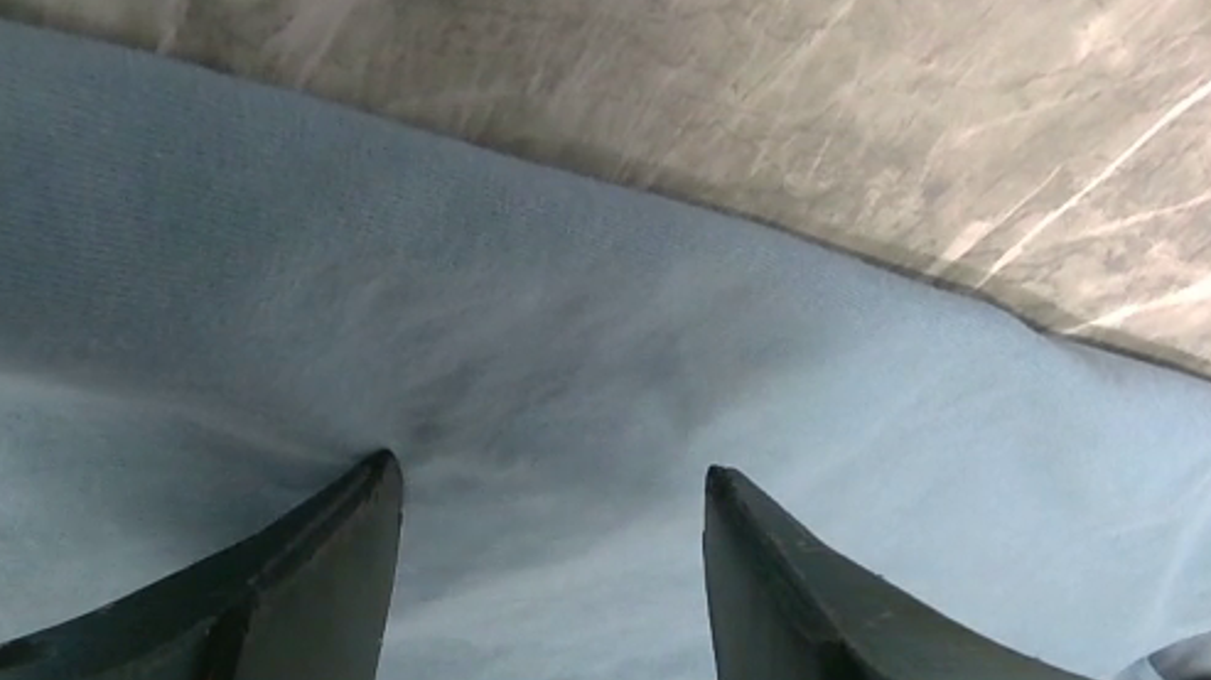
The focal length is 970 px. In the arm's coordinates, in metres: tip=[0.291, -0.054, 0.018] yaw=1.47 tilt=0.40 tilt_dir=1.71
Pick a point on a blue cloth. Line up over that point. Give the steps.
Blue cloth: at (128, 290)
Going straight down, the gripper lands at: (526, 438)
Gap right in the image ~ -0.046 m
Gap up in the image ~ 0.048 m
Image right, in the arm's axes = (cos(yaw), sin(yaw)) = (cos(1.47), sin(1.47)) = (0.101, 0.995)
Image up, in the arm's axes = (-sin(yaw), cos(yaw)) = (-0.995, 0.101)
Move = gap right * image right + gap up * image up = -0.046 * (0.101, 0.995) + 0.048 * (-0.995, 0.101) = (-0.052, -0.041) m
Target = tip + move = (0.291, -0.054) + (-0.052, -0.041) = (0.239, -0.095) m
Length of the move = sqrt((-0.052)**2 + (-0.041)**2) = 0.066 m
Lined up before the move (within 0.02 m)? 0.066 >= 0.02, so no
